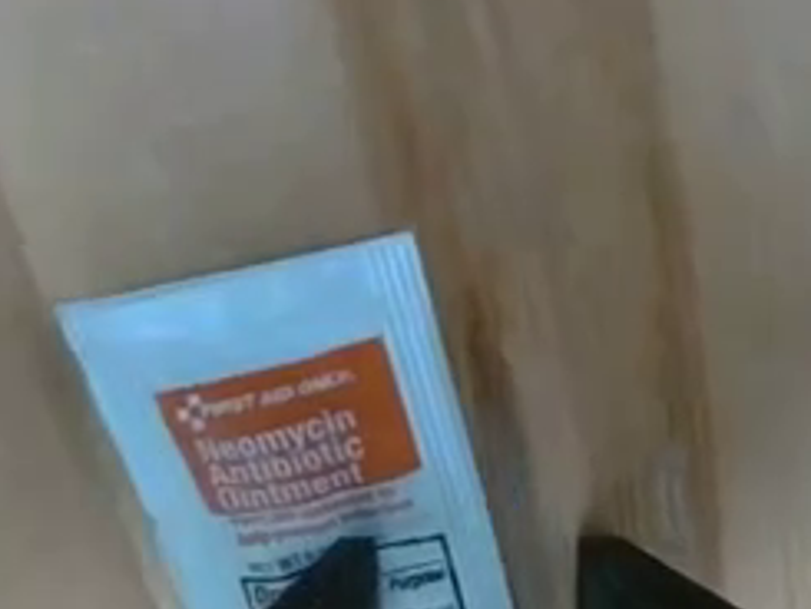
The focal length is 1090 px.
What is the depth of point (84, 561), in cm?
10.9
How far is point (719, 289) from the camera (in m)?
0.092
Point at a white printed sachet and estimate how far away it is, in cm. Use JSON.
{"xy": [263, 369], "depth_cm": 9.8}
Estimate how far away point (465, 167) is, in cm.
9.0
